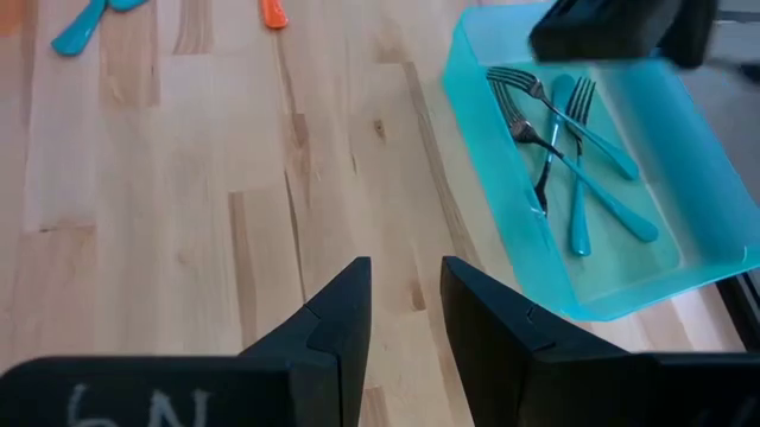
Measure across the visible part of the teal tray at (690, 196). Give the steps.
True size ≈ 19.3 cm
Edge pixels: (484, 186), (695, 106)
Size in pixels = √((695 − 484)² + (186 − 106)²) = 226 px
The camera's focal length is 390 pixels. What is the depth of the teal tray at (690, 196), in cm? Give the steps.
Distance = focal length × true size / size in pixels = 390 × 19.3 / 226 = 33.3 cm
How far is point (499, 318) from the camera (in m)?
0.071
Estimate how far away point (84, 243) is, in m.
0.258
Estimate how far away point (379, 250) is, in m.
0.295
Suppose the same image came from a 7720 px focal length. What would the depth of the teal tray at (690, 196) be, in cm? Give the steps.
Distance = focal length × true size / size in pixels = 7720 × 19.3 / 226 = 659.3 cm
